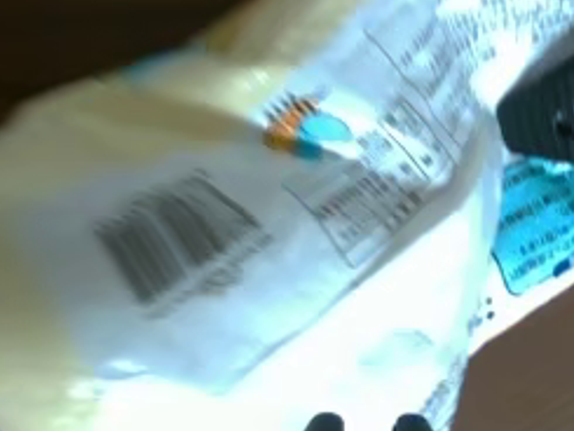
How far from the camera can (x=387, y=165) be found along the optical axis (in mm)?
156

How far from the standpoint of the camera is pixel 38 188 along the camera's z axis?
0.123 metres

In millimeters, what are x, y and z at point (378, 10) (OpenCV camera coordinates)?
(20, -45, 165)

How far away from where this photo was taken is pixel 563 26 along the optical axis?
185 millimetres

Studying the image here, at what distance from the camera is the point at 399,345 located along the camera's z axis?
14.7cm

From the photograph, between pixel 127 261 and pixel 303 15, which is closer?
pixel 127 261

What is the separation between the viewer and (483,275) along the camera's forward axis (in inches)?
6.68

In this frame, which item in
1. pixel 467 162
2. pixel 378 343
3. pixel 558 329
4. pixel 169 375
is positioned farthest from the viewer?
pixel 558 329

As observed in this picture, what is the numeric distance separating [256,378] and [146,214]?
0.107ft

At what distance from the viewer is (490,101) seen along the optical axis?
189mm

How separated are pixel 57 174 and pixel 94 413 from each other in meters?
0.038

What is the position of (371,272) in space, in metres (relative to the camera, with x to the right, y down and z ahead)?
(0.016, 0.011, 0.142)

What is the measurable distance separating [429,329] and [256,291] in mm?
41

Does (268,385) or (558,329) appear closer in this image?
(268,385)

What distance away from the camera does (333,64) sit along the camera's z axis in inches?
6.13

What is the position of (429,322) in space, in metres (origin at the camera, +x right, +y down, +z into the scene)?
(0.029, 0.021, 0.152)

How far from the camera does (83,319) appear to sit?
0.117m

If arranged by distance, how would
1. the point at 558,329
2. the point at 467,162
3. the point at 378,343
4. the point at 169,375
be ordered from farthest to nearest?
the point at 558,329
the point at 467,162
the point at 378,343
the point at 169,375

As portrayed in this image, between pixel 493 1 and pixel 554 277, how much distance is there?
0.252ft

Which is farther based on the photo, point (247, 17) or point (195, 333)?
point (247, 17)

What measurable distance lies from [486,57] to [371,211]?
61 millimetres

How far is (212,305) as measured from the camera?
12.6cm

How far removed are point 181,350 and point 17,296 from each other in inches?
1.00
